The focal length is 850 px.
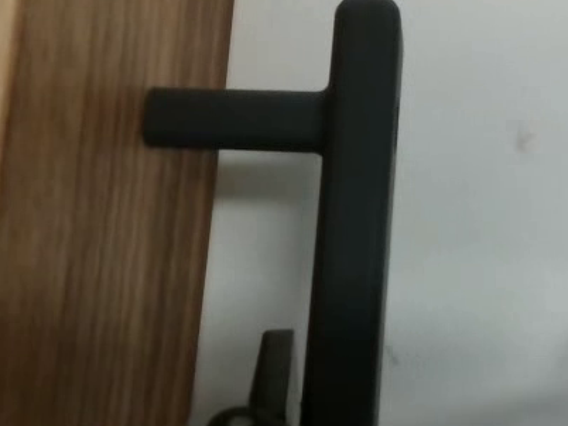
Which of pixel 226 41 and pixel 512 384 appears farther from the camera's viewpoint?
pixel 226 41

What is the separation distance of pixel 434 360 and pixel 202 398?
63 mm

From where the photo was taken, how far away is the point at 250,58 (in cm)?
25.4

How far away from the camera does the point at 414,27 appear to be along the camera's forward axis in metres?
0.245

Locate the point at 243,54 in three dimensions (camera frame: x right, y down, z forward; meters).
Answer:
(-0.012, -0.047, 0.255)

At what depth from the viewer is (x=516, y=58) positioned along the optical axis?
0.775 ft

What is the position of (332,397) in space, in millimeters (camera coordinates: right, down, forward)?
(9, 36, 166)

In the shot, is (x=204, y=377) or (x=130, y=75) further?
(x=204, y=377)

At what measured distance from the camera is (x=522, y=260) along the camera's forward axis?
0.222m

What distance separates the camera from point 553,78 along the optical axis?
23.2cm

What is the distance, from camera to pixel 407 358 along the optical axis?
0.729ft

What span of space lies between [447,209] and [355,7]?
69mm

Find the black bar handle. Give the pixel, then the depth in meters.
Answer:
(351, 229), 0.173 meters

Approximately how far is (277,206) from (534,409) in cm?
8.8

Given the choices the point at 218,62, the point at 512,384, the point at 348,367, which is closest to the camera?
the point at 348,367

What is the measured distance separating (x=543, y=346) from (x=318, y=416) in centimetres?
7.8

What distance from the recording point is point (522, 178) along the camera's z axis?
8.95 inches

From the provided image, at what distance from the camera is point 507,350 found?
217 mm
